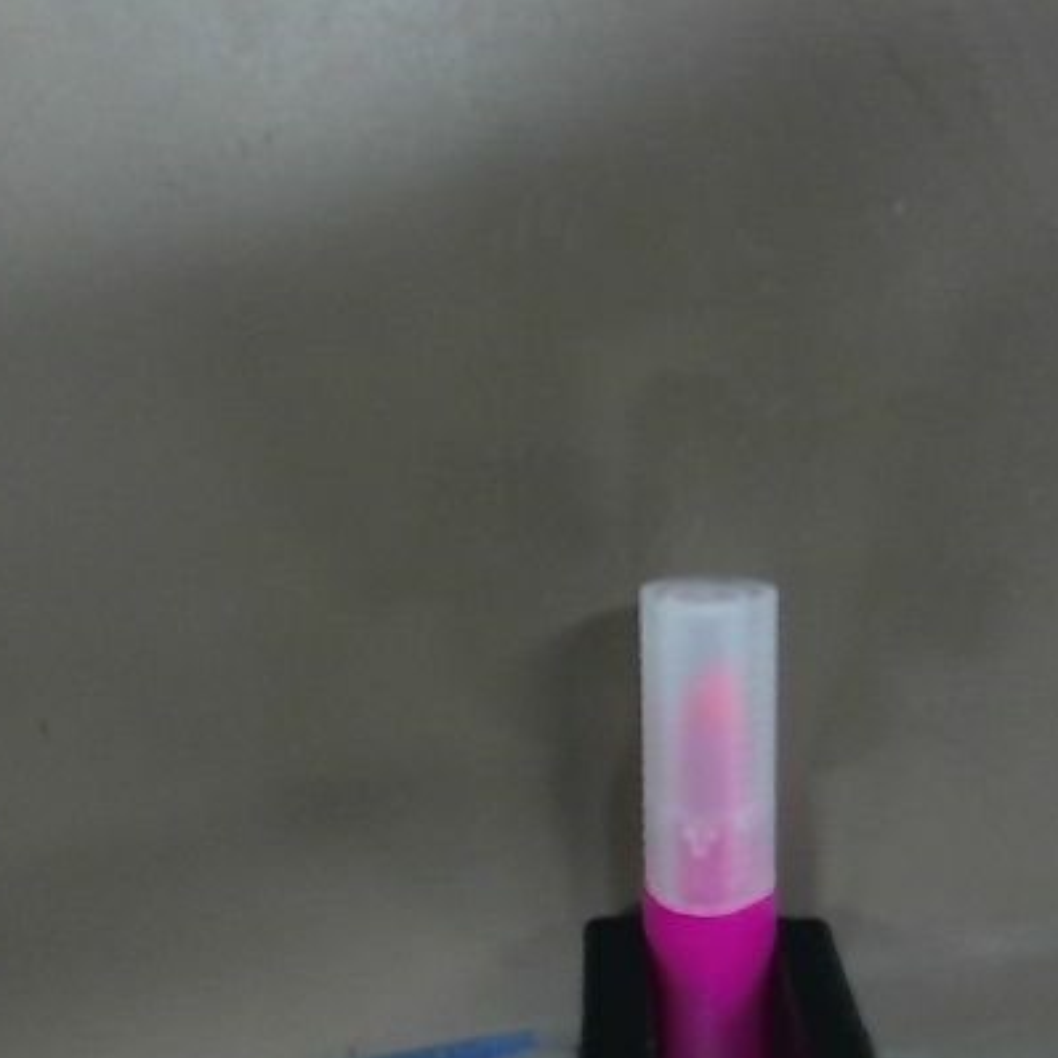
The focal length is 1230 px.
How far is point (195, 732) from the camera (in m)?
0.160
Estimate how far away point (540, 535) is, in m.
0.150
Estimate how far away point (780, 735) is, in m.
0.151
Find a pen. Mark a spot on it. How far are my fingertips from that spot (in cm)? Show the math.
Where the fingertips would meet: pixel (705, 993), depth ≈ 16.0 cm
Pen: pixel (705, 628), depth ≈ 13.8 cm
Forward = object depth − fingertip depth = 13.8 − 16.0 = -2.2 cm
Right of the fingertips ≈ -0.2 cm
Down from the fingertips ≈ -4.9 cm
Straight-line distance = √(forward² + right² + down²) = √((-2.2)² + (-0.2)² + (-4.9)²) = 5.4 cm
